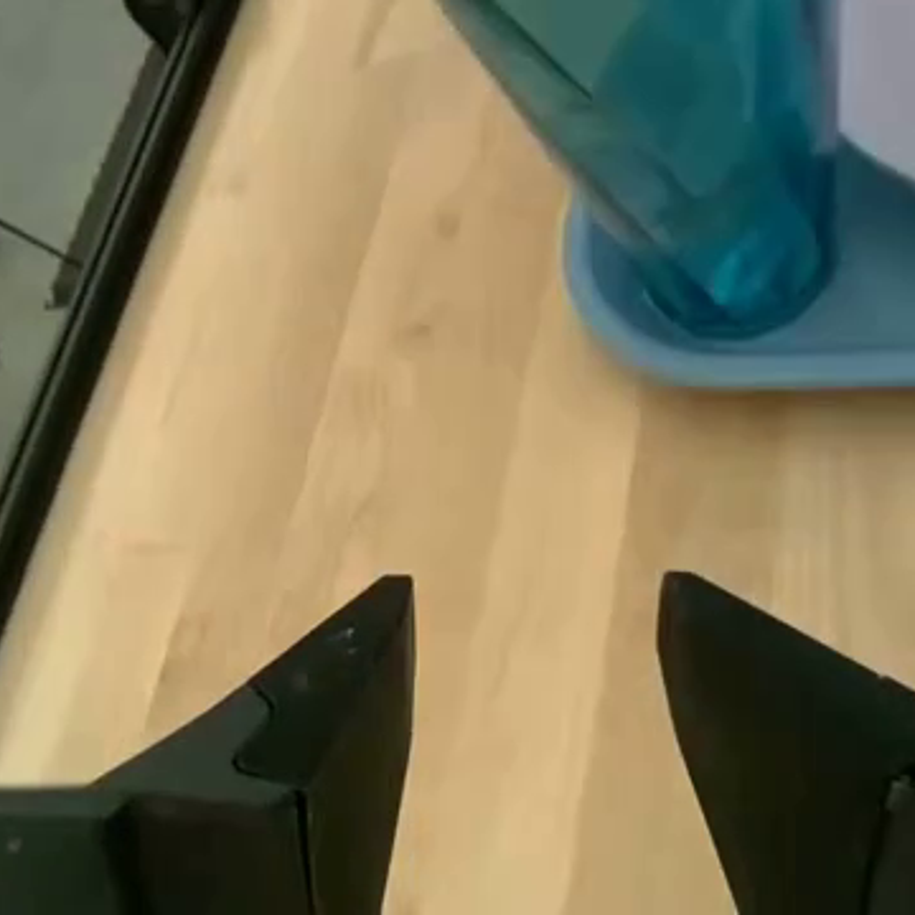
Question for the scene: gripper goes 5 centimeters ahead in its facing direction — is the cup at column 677, row 153 still beyond it? Reply YES or NO. YES
Operator check: the cup at column 677, row 153 left or right of TCP? right
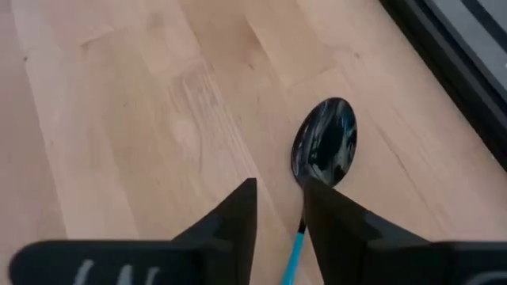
Question for the scene: gripper goes 3 centimeters ahead in its facing direction — is the spoon at column 325, row 142 still beyond it? Reply YES or NO. YES
Operator check: the spoon at column 325, row 142 left or right of TCP? right
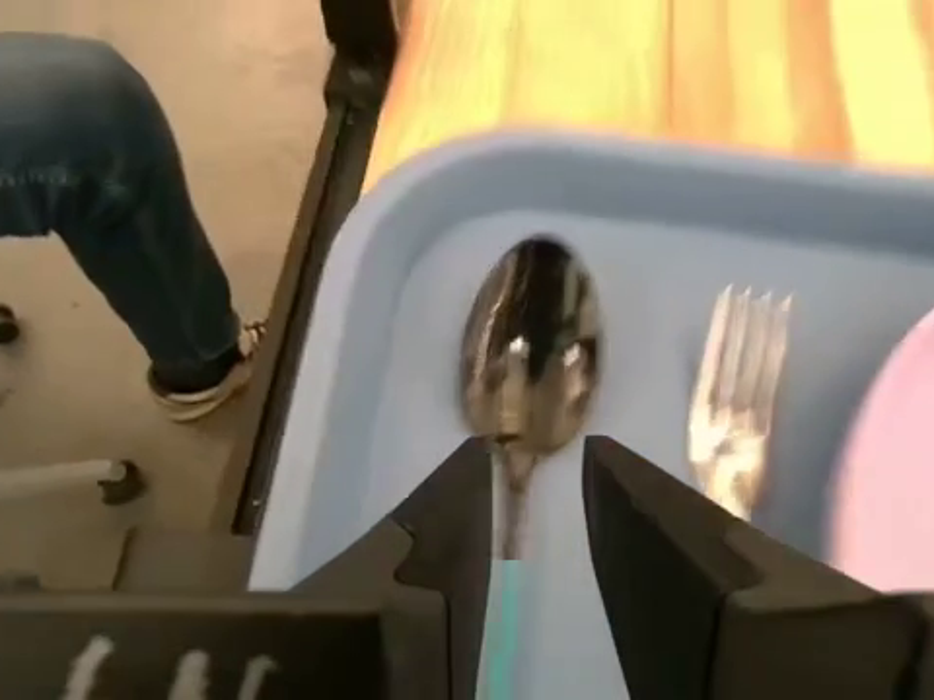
Question for the scene: gripper goes 5 centimeters ahead in its facing direction — is the spoon at column 528, row 350 still beyond it? Reply YES or NO. YES
